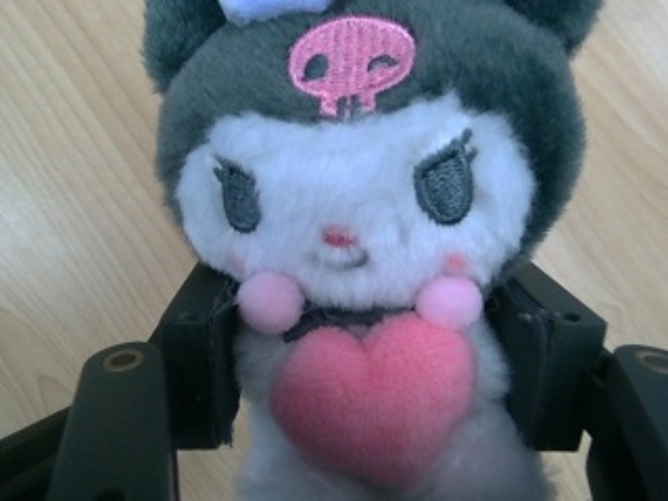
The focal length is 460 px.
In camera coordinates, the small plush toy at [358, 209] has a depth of 6.8cm.
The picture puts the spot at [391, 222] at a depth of 6.8cm.
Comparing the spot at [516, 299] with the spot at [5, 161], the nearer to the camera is the spot at [516, 299].
